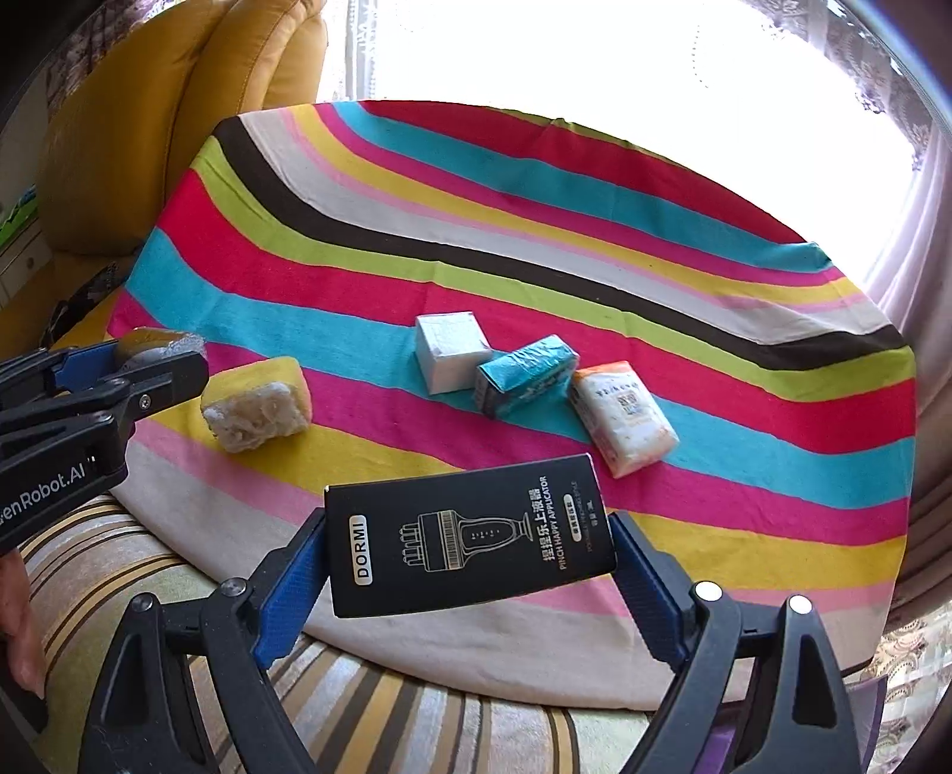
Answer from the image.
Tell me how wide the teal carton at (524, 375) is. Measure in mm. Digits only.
33
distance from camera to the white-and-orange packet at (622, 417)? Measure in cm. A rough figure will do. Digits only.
22
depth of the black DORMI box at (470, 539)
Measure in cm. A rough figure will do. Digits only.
9
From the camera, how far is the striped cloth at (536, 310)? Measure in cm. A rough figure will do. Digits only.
32
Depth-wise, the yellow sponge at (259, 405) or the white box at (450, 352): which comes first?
yellow sponge
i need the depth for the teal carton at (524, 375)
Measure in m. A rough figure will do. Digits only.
0.22
